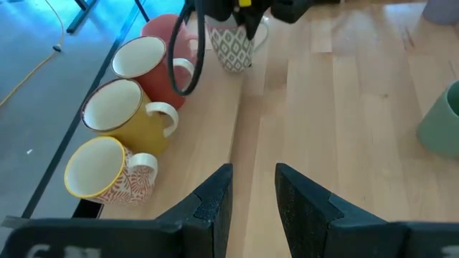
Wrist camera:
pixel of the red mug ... (154,64)
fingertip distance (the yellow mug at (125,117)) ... 0.256 m
